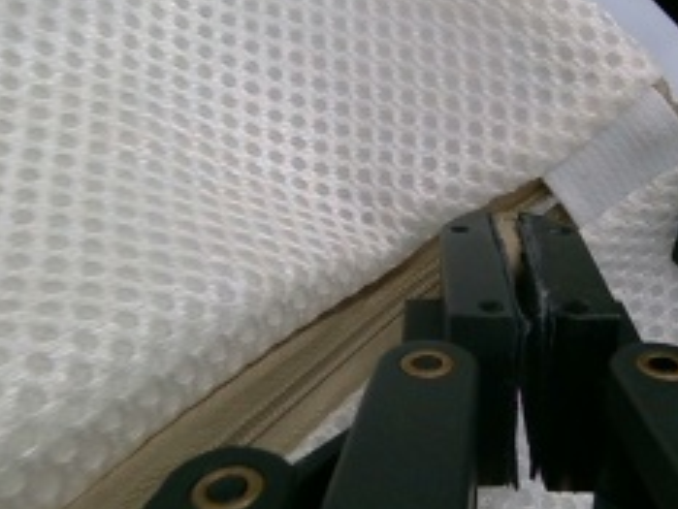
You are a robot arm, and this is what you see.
> quick q: the point at (458, 504) farther from cam than the point at (493, 327)?
no
> What's the depth to the point at (397, 411) in centimetres? Number only.
6.7
> How far away from the viewer does the point at (641, 440) sit in centimetres? Number only.
5.9
> Now find how far the point at (458, 504) is from the point at (397, 411). Measure in centimetres. Number only.
1.4
> Give the depth of the point at (609, 338) relative to the camera. Measure in centimetres. Number only.
7.1
> In this picture, how far from the camera is the point at (449, 399) in centimetres? Number only.
6.8
